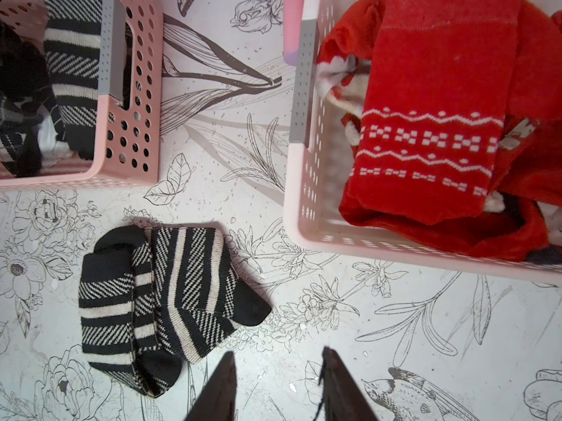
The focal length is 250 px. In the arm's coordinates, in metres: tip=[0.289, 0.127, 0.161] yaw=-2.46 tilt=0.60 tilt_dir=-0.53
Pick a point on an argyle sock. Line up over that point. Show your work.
Argyle sock: pixel (72, 32)
Where the gripper would land: (318, 293)
Gap right in the image: about -0.225 m
Gap up in the image: about 0.233 m
Image right, in the arm's axes = (cos(yaw), sin(yaw)) = (cos(-2.46), sin(-2.46)) = (-0.777, -0.630)
Image up, in the arm's axes = (-sin(yaw), cos(yaw)) = (0.630, -0.777)
Move = gap right * image right + gap up * image up = -0.225 * (-0.777, -0.630) + 0.233 * (0.630, -0.777) = (0.322, -0.039) m
Goal = tip + move = (0.289, 0.127) + (0.322, -0.039) = (0.611, 0.088) m
Length of the move = sqrt(0.322^2 + (-0.039)^2) = 0.324 m
Lined up before the move (within 0.02 m)? 0.324 >= 0.02, so no
